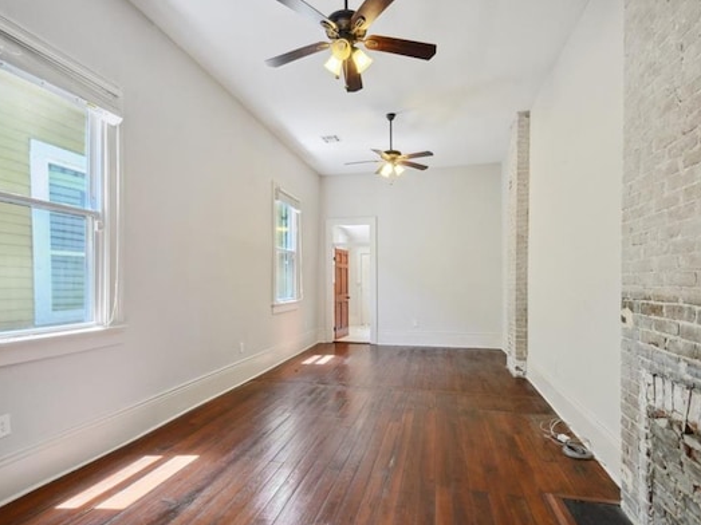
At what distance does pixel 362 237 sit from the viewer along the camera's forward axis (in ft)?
31.9

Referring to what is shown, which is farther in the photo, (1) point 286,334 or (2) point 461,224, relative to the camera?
(2) point 461,224

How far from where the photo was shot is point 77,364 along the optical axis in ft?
7.85

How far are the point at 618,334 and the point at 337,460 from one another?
1.96m

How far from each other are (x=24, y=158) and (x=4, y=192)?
248 mm

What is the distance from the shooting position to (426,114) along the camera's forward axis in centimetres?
454

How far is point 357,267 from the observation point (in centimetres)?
1005

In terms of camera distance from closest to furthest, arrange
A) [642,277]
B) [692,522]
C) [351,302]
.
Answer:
[692,522] → [642,277] → [351,302]

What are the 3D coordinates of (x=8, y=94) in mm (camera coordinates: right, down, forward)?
(-1890, -931, 2110)

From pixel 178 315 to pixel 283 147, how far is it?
319cm

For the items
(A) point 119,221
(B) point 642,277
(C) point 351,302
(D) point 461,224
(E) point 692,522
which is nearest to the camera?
(E) point 692,522

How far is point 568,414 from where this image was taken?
301 centimetres

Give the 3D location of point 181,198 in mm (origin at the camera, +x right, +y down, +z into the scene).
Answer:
(-1516, -572, 3381)

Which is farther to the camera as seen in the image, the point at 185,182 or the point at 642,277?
the point at 185,182

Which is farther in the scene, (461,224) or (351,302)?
(351,302)

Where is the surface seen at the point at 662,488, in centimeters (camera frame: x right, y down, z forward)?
(144, 104, 166)

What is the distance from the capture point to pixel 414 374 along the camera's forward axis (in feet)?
15.7

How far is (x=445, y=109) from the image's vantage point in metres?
4.40

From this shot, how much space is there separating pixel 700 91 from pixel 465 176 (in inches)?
211

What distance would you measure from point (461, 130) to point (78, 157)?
171 inches

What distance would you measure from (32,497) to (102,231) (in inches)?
63.1

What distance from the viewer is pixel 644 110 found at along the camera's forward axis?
183 centimetres

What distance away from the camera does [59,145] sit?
2.40 metres
